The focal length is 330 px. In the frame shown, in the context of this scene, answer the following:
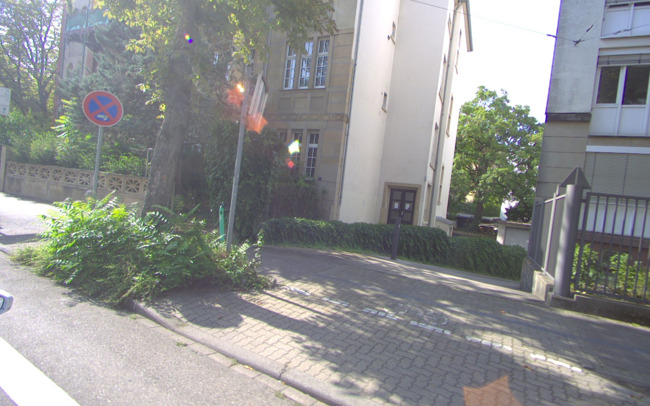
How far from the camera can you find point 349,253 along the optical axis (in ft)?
32.6

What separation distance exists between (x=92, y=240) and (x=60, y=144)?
39.4 ft

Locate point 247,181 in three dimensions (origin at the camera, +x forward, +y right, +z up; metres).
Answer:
(8.41, -1.98, 0.74)

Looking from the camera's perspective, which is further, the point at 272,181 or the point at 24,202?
the point at 24,202

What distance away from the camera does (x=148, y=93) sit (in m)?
5.29

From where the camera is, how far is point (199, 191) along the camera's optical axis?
14.0 metres

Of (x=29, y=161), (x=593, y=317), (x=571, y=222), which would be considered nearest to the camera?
(x=593, y=317)

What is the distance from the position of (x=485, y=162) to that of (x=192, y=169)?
87.6 feet

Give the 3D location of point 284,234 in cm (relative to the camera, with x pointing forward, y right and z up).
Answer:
(977, -122, -64)

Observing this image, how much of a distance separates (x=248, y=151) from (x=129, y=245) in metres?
4.09

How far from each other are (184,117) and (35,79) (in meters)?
31.1

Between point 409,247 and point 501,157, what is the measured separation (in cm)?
1831

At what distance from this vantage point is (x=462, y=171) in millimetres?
27096

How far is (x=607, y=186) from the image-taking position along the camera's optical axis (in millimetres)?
10419

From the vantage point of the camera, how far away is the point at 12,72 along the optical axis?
948 inches

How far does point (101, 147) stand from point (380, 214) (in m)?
13.9

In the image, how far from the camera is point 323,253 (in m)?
9.04

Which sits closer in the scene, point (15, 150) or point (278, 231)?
point (278, 231)

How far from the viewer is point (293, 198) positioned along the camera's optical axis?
552 inches

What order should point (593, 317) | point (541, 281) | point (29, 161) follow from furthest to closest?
point (29, 161), point (541, 281), point (593, 317)

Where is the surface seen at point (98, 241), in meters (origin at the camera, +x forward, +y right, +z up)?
(4.93, -3.36, -0.41)

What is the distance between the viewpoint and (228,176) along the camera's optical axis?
8.65 m

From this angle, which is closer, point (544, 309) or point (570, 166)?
point (544, 309)
